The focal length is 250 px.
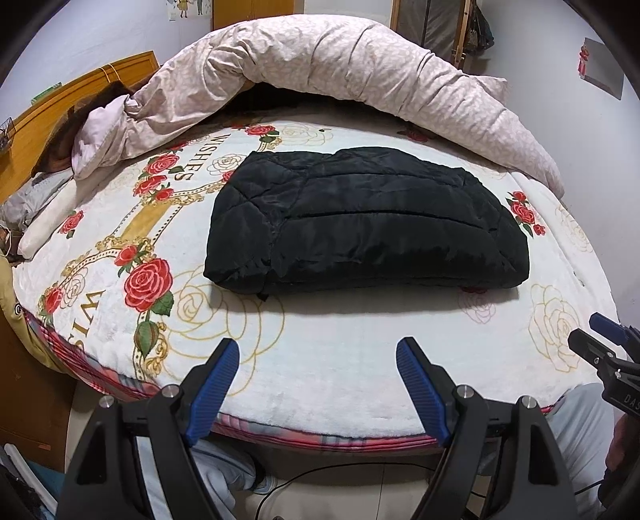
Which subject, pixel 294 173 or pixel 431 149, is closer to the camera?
pixel 294 173

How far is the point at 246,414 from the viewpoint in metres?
0.237

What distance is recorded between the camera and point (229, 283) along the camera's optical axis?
0.908 feet

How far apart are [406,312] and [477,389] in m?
0.153

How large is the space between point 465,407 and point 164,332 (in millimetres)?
326

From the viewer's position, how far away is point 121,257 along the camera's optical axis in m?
0.340

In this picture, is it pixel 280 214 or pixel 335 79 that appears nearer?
pixel 280 214

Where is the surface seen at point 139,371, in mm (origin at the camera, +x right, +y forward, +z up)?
(-231, 241, -127)

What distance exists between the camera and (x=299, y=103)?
849mm

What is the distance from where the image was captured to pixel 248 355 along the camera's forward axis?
0.269 m

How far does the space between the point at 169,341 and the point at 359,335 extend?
0.241m

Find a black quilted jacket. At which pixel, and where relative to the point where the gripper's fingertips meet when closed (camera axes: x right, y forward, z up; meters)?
(360, 224), offset (0.050, 0.142, 0.091)

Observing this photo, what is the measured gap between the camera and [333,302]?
1.036 ft

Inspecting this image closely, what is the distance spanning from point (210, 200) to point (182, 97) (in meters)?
0.442

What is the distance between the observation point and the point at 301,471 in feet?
1.524

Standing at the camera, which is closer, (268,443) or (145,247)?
(268,443)

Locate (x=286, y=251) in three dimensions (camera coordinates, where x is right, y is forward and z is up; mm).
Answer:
(-33, 271, 25)

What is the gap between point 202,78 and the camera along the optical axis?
519 mm

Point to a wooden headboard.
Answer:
(52, 104)

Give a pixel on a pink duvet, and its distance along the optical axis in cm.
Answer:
[340, 68], 52.4 cm
